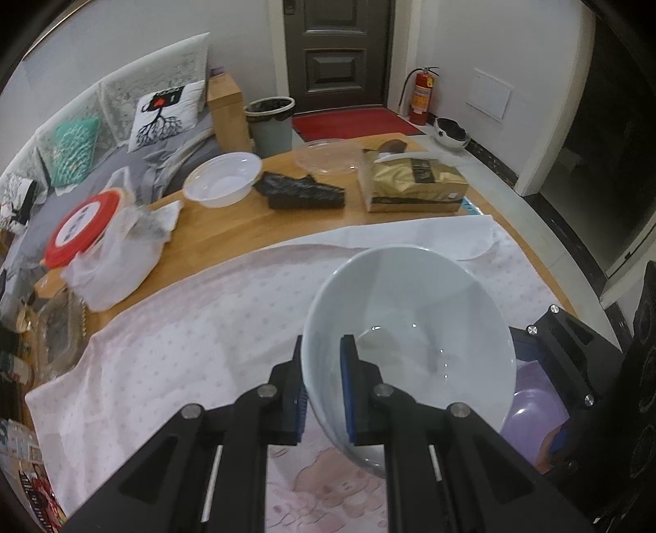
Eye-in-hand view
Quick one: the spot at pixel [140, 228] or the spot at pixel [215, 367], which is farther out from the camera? spot at pixel [140, 228]
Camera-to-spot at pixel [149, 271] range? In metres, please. 0.285
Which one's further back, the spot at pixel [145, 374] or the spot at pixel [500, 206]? spot at pixel [500, 206]
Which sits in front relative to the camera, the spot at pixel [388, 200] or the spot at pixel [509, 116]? spot at pixel [388, 200]
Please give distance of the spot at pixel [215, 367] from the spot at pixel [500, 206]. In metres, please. 1.449
